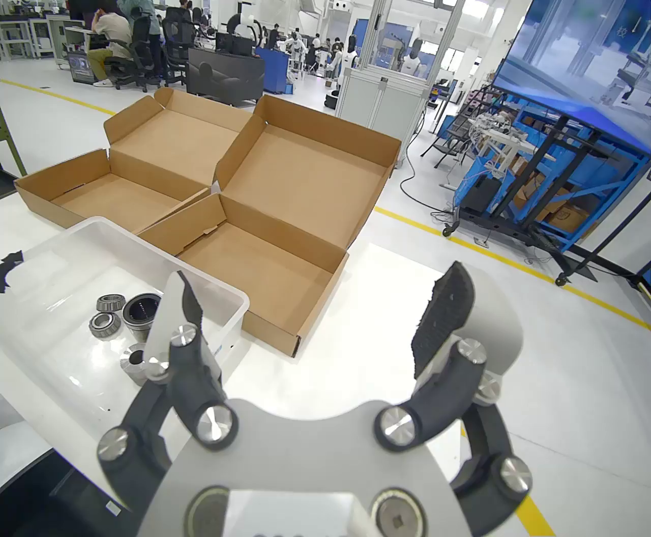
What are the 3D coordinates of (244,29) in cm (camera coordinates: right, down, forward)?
(-89.8, -278.8, 278.5)

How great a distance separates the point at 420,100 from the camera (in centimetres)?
226.0

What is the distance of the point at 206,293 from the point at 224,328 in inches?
3.53

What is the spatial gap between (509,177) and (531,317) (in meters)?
1.336

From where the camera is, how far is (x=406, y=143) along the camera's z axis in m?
2.594

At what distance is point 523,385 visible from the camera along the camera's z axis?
1057mm

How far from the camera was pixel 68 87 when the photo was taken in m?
2.521

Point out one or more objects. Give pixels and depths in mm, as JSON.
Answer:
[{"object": "sleeve", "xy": [141, 309], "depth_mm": 322}, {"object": "tray", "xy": [224, 291], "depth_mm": 329}, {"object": "bearings", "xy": [109, 302], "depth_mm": 344}]

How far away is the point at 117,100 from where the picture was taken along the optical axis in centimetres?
242.5

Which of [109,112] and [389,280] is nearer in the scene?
[389,280]

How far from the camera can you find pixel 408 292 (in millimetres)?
507

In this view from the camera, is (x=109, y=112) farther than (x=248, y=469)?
Yes

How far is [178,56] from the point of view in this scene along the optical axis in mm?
3039

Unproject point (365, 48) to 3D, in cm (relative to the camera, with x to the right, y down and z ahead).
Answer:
(44.3, -197.3, 218.0)

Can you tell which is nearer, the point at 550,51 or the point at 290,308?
the point at 290,308

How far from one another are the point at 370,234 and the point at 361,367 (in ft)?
4.557

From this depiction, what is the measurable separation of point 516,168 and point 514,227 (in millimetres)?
582

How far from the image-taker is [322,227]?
1.557ft
